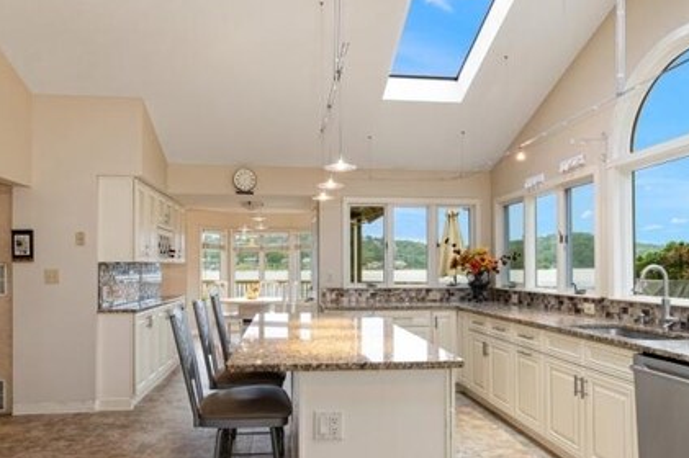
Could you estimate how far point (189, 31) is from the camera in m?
4.10

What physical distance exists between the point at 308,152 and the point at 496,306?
2.64 m

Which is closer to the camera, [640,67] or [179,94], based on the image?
[640,67]

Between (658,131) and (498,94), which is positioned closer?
(658,131)

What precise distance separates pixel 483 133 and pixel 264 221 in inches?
231

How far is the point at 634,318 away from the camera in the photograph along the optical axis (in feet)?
11.5

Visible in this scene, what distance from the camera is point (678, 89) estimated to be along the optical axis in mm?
3393

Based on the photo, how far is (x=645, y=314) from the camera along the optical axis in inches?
135

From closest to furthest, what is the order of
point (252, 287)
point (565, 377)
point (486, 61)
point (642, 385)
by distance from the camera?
point (642, 385), point (565, 377), point (486, 61), point (252, 287)

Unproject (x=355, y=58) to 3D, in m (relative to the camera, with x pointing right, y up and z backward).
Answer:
(0.10, 1.47, -4.41)

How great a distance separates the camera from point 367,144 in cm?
562

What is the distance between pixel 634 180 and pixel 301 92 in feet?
9.58

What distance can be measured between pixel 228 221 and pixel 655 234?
318 inches

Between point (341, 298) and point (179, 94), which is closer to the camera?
point (179, 94)

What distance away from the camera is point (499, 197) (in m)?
5.85

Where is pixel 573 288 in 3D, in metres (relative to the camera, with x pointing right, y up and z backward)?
(2.01, -0.53, -4.38)

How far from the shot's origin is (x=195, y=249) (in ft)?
32.6

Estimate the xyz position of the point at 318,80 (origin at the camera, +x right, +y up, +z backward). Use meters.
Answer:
(-0.24, 1.35, -4.68)

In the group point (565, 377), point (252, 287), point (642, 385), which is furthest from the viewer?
point (252, 287)

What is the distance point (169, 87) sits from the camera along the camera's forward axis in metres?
4.70

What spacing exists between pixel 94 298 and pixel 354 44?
10.6 feet

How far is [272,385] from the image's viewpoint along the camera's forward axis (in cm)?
310

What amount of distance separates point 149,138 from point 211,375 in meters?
2.98
